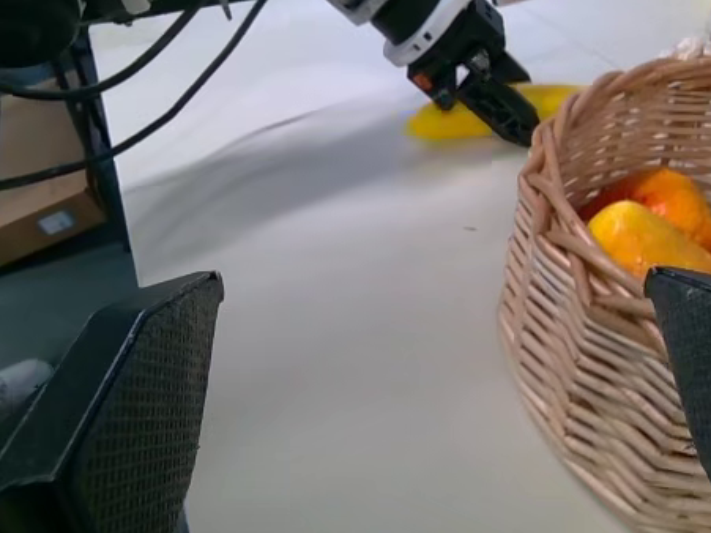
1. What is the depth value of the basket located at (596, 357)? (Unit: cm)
19.7 centimetres
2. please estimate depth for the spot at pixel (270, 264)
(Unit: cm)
33.8 centimetres
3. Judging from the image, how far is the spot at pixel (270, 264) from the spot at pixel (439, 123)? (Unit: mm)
156 millimetres
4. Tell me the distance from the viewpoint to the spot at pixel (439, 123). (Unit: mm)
410 millimetres
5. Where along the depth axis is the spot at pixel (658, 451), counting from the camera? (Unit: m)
0.192 metres
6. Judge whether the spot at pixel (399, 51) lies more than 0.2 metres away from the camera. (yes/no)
Yes
